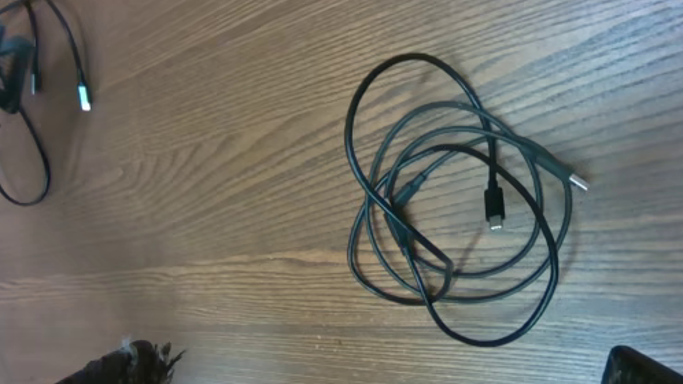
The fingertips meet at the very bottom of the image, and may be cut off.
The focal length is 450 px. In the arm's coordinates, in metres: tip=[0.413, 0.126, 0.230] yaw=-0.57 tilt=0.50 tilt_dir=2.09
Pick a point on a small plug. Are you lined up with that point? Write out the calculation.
Small plug: pixel (494, 199)
Going straight down, the gripper lands at: (541, 192)
Offset right in the image: about -0.029 m
Offset up in the image: about -0.004 m
Image right, in the arm's axes = (cos(yaw), sin(yaw)) = (cos(-0.57), sin(-0.57)) = (0.842, -0.540)
Image up, in the arm's axes = (-sin(yaw), cos(yaw)) = (0.540, 0.842)
Move = offset right * image right + offset up * image up = -0.029 * (0.842, -0.540) + (-0.004) * (0.540, 0.842) = (-0.027, 0.012) m
Goal = tip + move = (0.413, 0.126) + (-0.027, 0.012) = (0.386, 0.138) m
Length of the move = sqrt((-0.027)^2 + 0.012^2) = 0.030 m
Lined up (within 0.02 m)? 0.030 >= 0.02, so no
